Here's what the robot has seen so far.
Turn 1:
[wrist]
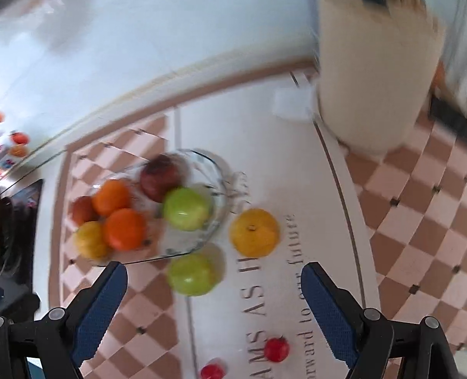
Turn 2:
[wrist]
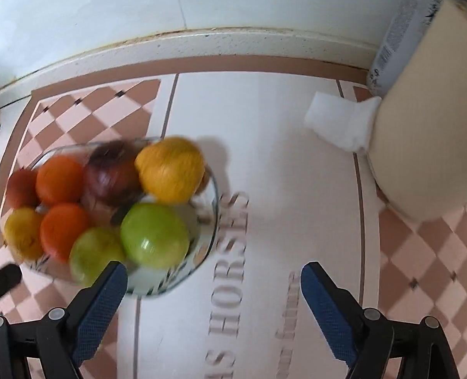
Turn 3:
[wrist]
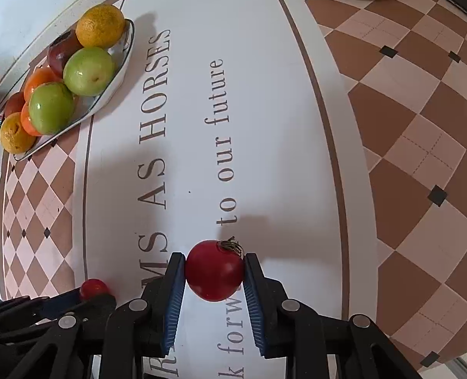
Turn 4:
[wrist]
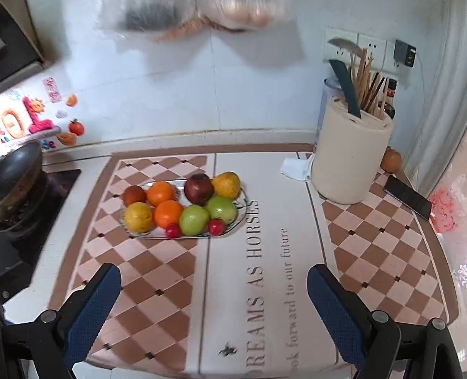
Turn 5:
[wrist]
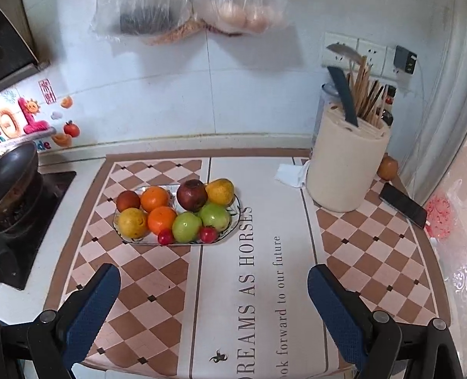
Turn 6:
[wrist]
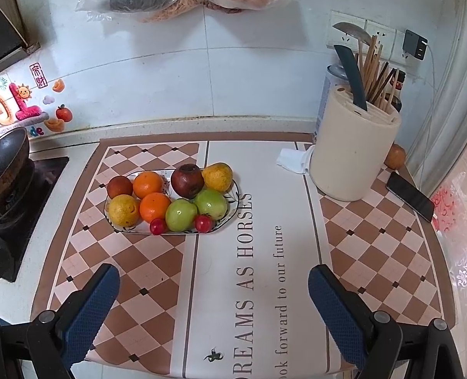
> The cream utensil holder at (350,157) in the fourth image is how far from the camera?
42.5 centimetres
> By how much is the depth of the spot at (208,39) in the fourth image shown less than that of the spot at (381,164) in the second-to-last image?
10.6 centimetres
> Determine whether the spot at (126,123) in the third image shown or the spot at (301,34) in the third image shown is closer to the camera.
the spot at (301,34) in the third image shown
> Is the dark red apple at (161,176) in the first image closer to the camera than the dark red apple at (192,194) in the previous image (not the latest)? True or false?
true
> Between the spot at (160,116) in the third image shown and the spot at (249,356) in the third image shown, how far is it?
20.4 centimetres
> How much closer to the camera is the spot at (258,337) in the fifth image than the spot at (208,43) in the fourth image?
13.1 centimetres
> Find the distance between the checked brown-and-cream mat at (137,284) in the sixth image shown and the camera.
36.8 centimetres
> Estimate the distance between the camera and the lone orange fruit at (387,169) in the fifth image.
56.0 centimetres
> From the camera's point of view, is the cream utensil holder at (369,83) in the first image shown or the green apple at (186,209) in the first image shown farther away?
the green apple
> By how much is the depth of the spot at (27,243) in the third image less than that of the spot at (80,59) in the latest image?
19.0 centimetres
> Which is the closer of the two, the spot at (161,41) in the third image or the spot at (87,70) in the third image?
the spot at (87,70) in the third image
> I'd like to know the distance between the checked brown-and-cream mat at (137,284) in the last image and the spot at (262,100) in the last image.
49.6 centimetres
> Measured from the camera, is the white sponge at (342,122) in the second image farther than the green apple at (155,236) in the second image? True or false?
true
